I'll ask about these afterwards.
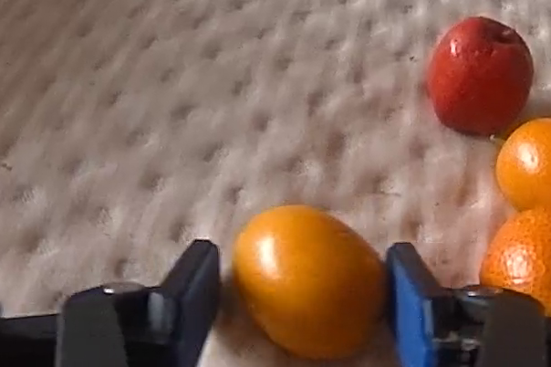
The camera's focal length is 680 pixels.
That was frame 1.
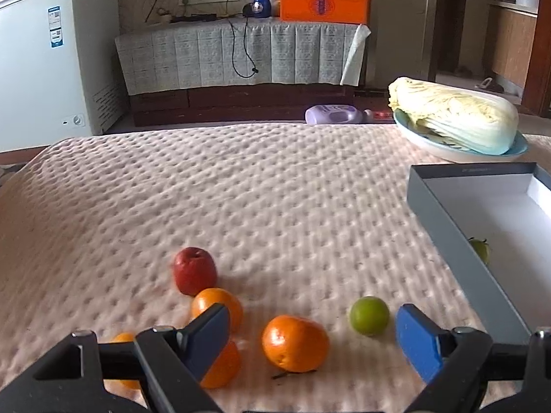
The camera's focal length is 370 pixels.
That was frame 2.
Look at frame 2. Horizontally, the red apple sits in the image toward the left.
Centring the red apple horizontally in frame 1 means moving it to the left.
